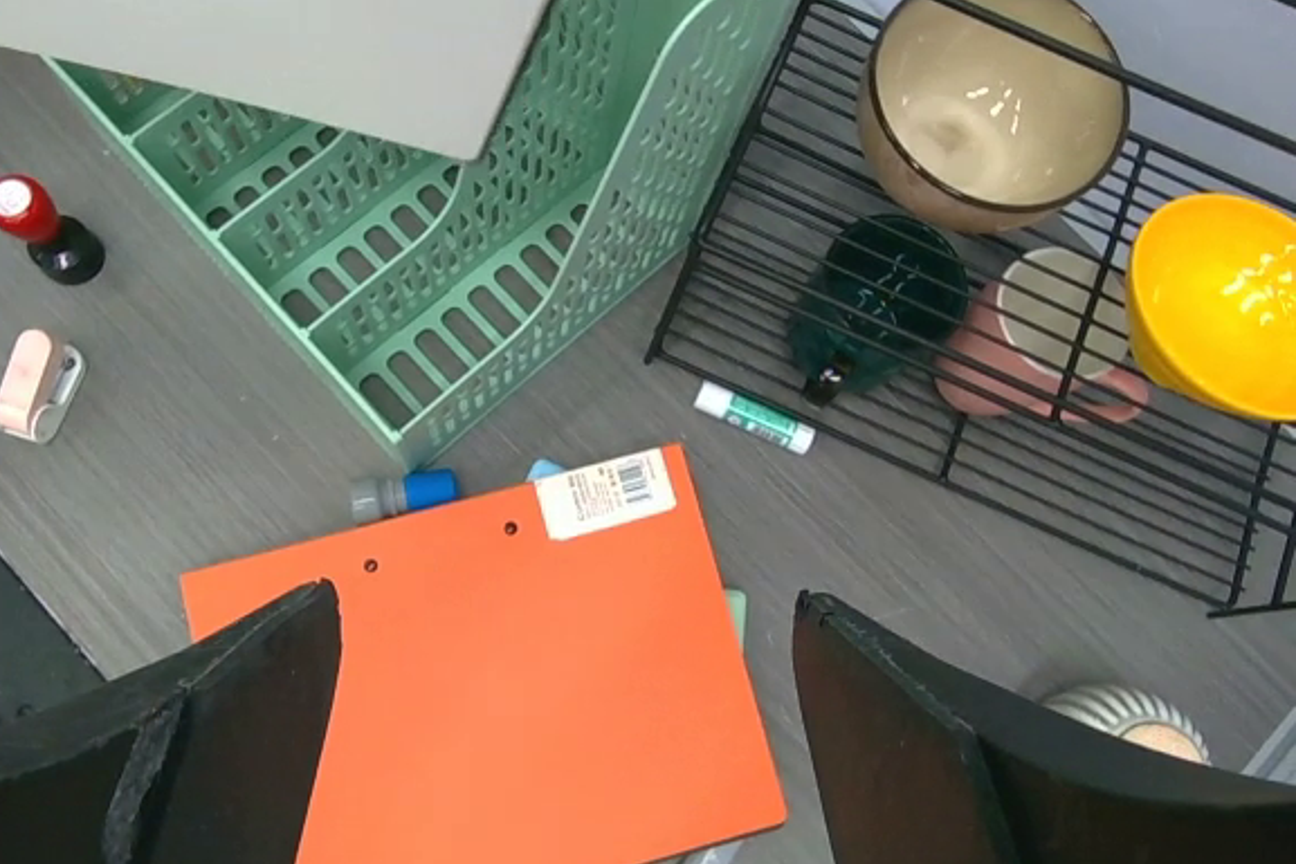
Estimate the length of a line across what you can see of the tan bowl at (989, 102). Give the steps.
True size ≈ 13.2 cm
Edge pixels: (866, 161), (1109, 39)
Apparent size = sqrt((1109 - 866)^2 + (161 - 39)^2) = 272 px
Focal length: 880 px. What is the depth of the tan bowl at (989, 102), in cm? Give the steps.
Distance from the camera = focal length * true size / apparent size = 880 * 13.2 / 272 = 42.7 cm
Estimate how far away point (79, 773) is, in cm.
7.2
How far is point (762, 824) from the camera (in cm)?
51.2
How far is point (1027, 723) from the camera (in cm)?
8.7
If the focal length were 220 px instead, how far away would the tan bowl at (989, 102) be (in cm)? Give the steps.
Distance from the camera = focal length * true size / apparent size = 220 * 13.2 / 272 = 10.7 cm
